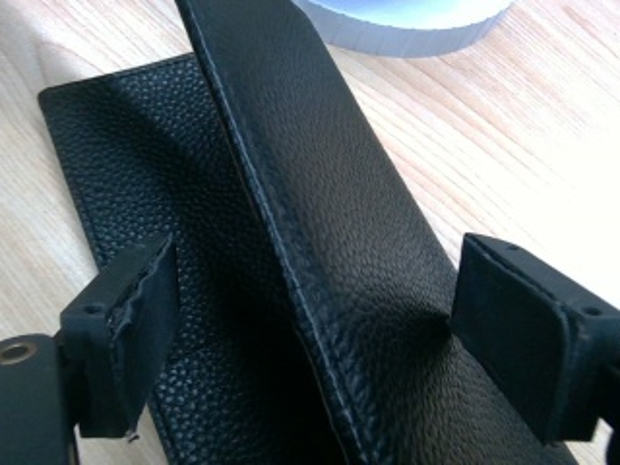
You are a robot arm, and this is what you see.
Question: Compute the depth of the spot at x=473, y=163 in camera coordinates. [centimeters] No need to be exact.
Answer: About 17 centimeters

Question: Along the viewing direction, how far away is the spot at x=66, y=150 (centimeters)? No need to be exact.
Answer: About 13 centimeters

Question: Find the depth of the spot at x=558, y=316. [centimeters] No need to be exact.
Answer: About 7 centimeters

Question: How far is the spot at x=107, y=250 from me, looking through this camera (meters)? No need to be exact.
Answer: About 0.12 meters

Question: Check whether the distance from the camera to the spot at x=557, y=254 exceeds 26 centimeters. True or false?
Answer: False

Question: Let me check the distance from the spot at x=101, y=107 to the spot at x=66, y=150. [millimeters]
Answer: About 19 millimeters

